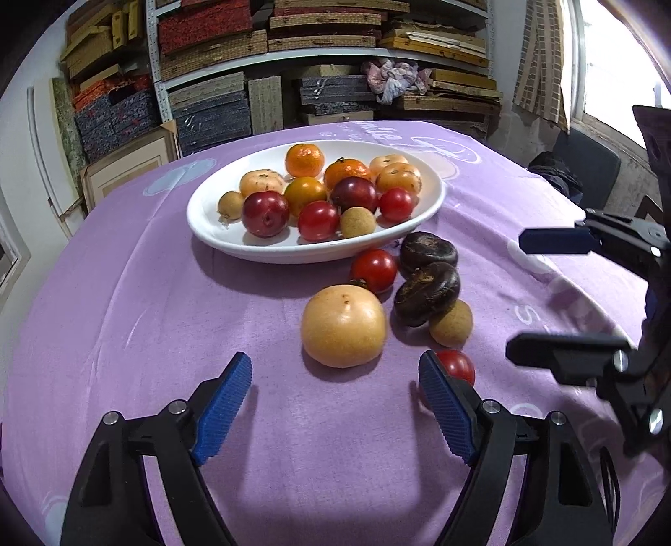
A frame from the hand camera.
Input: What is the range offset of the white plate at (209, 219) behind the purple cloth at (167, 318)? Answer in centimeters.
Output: 5.8
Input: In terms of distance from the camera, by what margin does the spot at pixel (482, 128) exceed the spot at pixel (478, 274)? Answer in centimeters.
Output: 102.9
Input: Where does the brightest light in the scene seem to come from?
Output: A window at upper right
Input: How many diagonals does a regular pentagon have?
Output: A regular pentagon has five diagonals.
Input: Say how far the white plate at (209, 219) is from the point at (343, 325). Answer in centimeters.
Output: 18.5
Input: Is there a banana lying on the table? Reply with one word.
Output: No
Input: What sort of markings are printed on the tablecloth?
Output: Pale swirls and lettering
